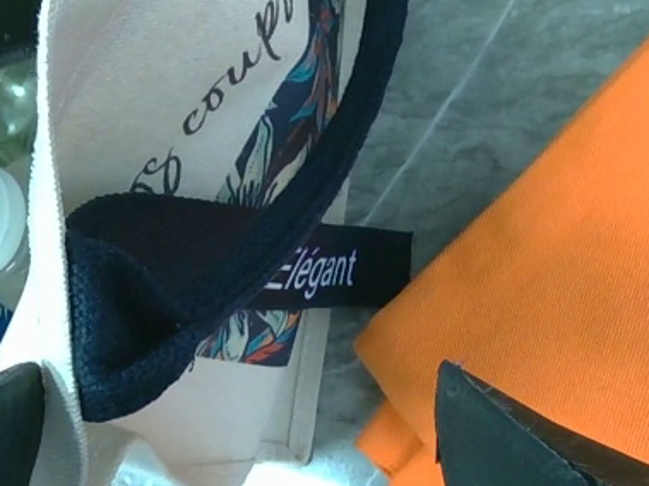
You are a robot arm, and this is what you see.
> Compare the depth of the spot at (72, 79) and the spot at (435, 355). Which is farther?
the spot at (435, 355)
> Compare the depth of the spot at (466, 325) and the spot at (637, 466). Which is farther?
the spot at (466, 325)
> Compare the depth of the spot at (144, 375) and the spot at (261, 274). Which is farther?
the spot at (261, 274)
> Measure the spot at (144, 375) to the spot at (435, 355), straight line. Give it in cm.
17.5 cm
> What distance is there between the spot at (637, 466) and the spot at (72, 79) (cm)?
10.6 cm
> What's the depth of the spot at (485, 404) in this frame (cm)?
11.4 cm
